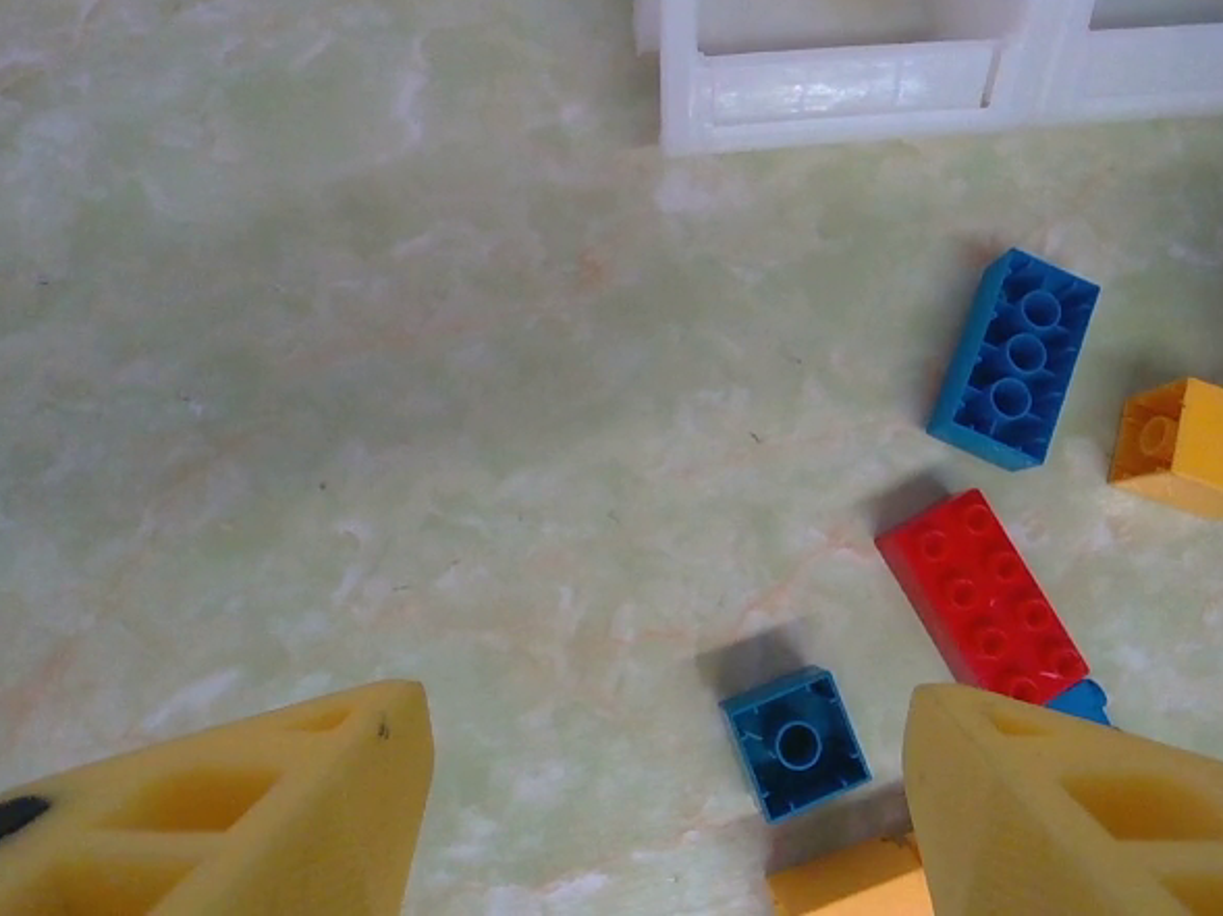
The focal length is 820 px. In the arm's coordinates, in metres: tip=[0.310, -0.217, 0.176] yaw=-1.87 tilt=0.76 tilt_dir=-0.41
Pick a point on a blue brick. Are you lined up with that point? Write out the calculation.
Blue brick: at (1012, 370)
Where the gripper would land, going straight down: (614, 639)
Gap right in the image ≈ 0.122 m
Gap up in the image ≈ 0.083 m
Image right, in the arm's axes = (cos(yaw), sin(yaw)) = (cos(-1.87), sin(-1.87)) = (-0.295, -0.956)
Image up, in the arm's axes = (-sin(yaw), cos(yaw)) = (0.956, -0.295)
Move = gap right × image right + gap up × image up = 0.122 × (-0.295, -0.956) + 0.083 × (0.956, -0.295) = (0.043, -0.141) m
New position = tip + move = (0.310, -0.217) + (0.043, -0.141) = (0.353, -0.358) m
Distance to move = √(0.043² + (-0.141)²) = 0.147 m
Lined up (within 0.02 m)? 0.147 ≥ 0.02, so no
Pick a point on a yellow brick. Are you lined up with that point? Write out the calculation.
Yellow brick: at (1205, 449)
Where the gripper would land, going straight down: (614, 639)
Gap right in the image ≈ 0.176 m
Gap up in the image ≈ 0.056 m
Image right, in the arm's axes = (cos(yaw), sin(yaw)) = (cos(-1.87), sin(-1.87)) = (-0.295, -0.956)
Image up, in the arm's axes = (-sin(yaw), cos(yaw)) = (0.956, -0.295)
Move = gap right × image right + gap up × image up = 0.176 × (-0.295, -0.956) + 0.056 × (0.956, -0.295) = (0.002, -0.185) m
New position = tip + move = (0.310, -0.217) + (0.002, -0.185) = (0.312, -0.402) m
Distance to move = √(0.002² + (-0.185)²) = 0.185 m
Lined up (within 0.02 m)? 0.185 ≥ 0.02, so no
